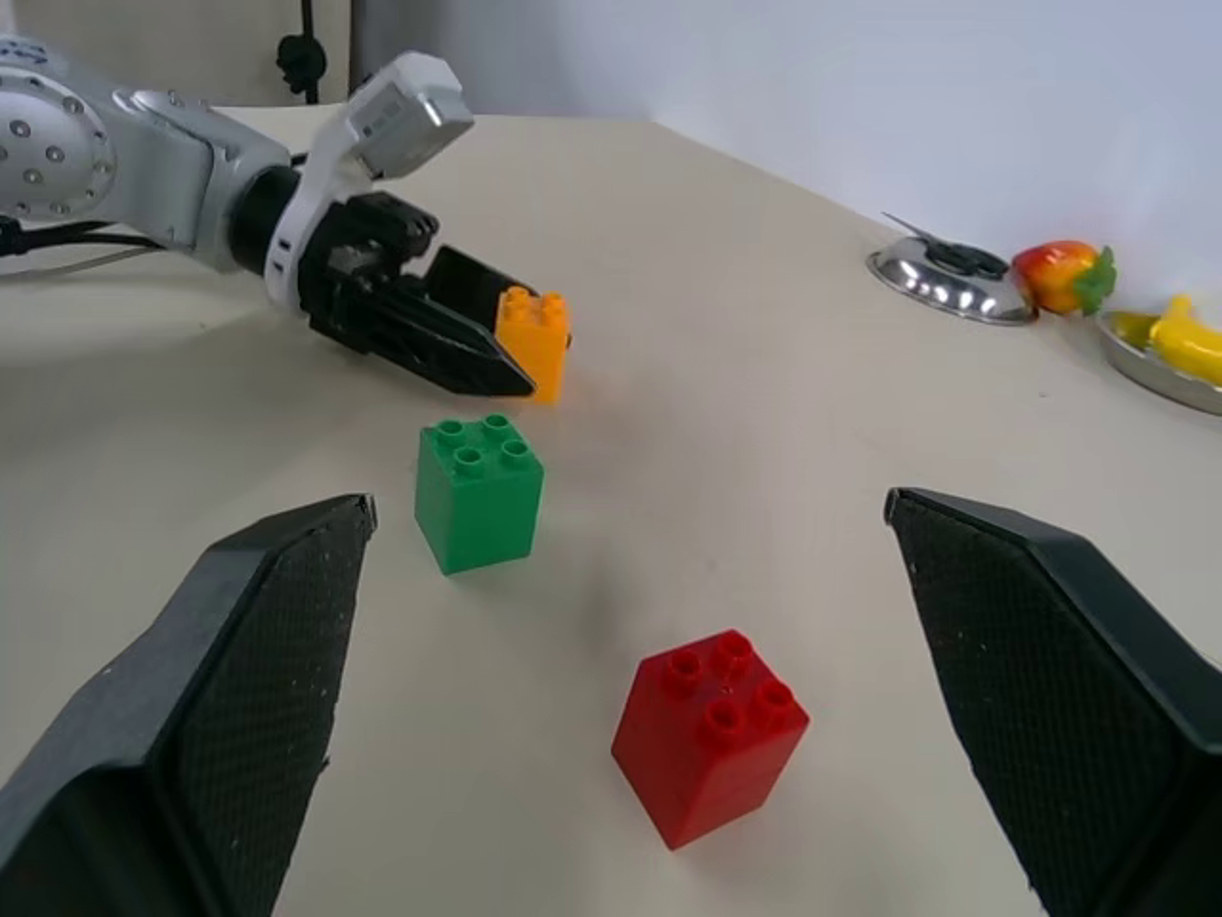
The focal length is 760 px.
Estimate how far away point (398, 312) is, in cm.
30.1
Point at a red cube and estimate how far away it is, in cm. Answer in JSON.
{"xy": [711, 734], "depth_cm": 17.2}
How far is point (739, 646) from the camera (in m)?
0.194
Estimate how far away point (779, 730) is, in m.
0.179
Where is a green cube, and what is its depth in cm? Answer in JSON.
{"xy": [480, 493], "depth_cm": 23.4}
